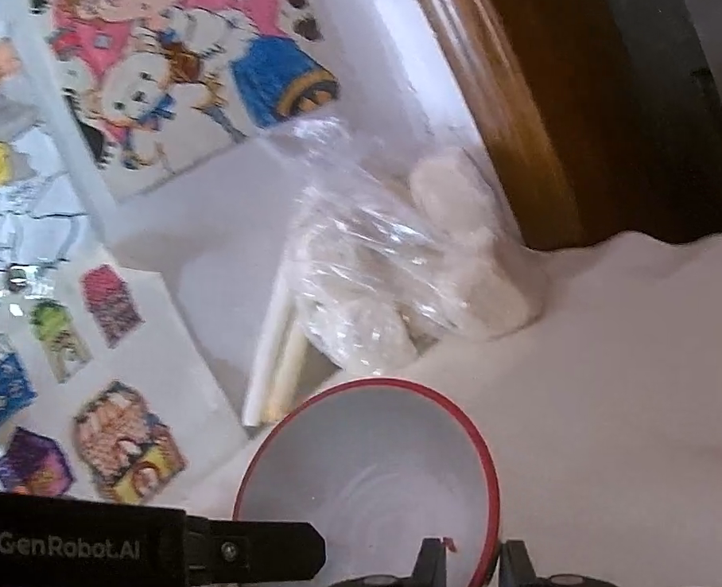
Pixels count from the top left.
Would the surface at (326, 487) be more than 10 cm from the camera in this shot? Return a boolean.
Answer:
true
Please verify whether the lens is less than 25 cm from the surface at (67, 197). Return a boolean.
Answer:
false
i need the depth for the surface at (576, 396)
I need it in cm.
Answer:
~34.2 cm
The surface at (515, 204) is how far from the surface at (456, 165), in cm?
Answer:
~13.4 cm
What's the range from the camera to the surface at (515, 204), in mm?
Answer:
~614 mm
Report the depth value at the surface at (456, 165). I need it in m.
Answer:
~0.508 m
